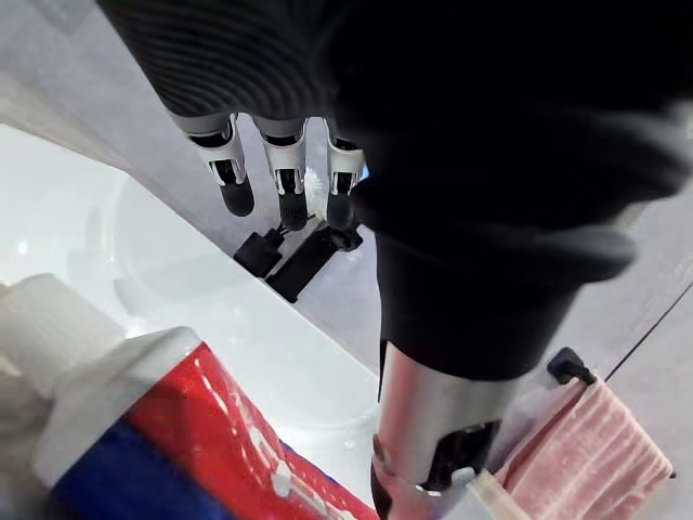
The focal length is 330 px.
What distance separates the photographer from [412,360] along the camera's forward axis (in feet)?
0.226

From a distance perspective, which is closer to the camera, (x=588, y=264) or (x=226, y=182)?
(x=588, y=264)

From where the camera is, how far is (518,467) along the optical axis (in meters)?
0.594

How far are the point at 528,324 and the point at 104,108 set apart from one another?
1.744ft

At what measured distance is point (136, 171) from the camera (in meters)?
0.421

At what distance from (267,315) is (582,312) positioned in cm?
57.4

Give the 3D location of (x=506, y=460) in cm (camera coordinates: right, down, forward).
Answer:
(28.3, 34.8, 60.0)

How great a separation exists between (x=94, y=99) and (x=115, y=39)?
0.078m

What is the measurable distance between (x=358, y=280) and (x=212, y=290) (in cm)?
22.4

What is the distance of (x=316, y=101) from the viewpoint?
0.220 ft

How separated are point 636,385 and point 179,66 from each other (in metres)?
0.884

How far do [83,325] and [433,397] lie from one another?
7.3 cm

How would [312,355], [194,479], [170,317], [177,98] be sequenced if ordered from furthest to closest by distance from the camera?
[312,355]
[170,317]
[177,98]
[194,479]

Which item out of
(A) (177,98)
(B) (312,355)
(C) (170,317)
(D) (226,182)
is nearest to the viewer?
(A) (177,98)

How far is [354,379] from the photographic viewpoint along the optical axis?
0.402m

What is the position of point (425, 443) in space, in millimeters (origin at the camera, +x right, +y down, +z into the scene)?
(17, 41, 78)

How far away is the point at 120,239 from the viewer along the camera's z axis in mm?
310

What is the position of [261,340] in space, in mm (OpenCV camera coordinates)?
(-103, 76, 363)

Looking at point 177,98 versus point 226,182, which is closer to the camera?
point 177,98

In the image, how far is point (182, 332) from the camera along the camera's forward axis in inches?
2.72

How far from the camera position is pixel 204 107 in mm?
77

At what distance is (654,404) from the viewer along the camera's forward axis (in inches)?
26.28

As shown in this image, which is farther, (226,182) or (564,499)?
(564,499)
